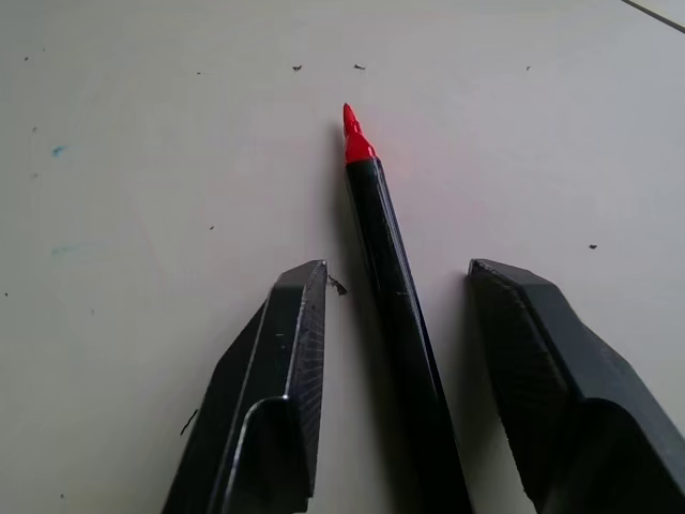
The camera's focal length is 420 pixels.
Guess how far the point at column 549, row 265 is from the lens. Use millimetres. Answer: 100
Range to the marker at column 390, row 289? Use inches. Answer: 3.8
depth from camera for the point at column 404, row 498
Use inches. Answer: 3.1
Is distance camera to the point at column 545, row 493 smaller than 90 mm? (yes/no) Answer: Yes.
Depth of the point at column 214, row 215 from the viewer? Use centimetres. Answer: 11.5
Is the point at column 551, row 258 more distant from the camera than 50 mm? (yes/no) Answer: Yes.
